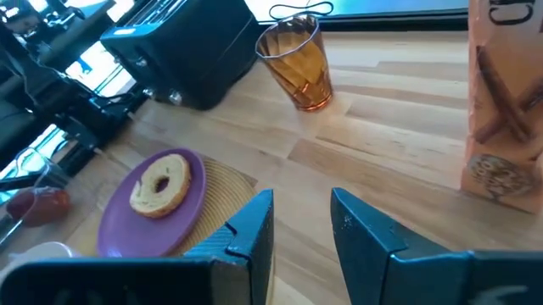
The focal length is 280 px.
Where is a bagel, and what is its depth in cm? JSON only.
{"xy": [153, 202], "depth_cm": 41.0}
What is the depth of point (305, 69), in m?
0.36
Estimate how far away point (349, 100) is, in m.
0.41
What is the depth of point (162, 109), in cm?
62.5
